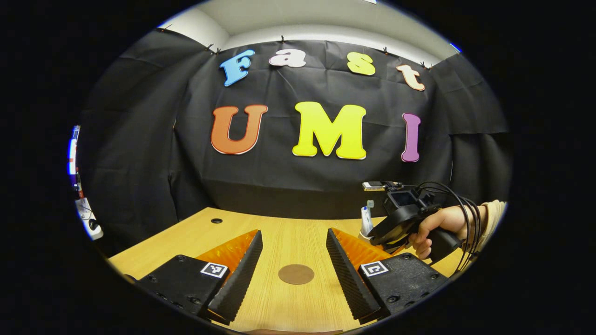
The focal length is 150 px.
Query: Can you tell if the light wood table at (288, 232) is closer to the camera than point (235, 118)?
Result: yes
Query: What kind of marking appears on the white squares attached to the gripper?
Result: Each white square bears a black-and-white fiducial-style marker.
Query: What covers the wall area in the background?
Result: Black fabric curtains.
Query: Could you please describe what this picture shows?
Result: A fisheye view shows a gripper's two jaws over a wooden table, a hand holding a black device with cables at the right, and colourful letters spelling "Fast UMI" on a black curtain behind.
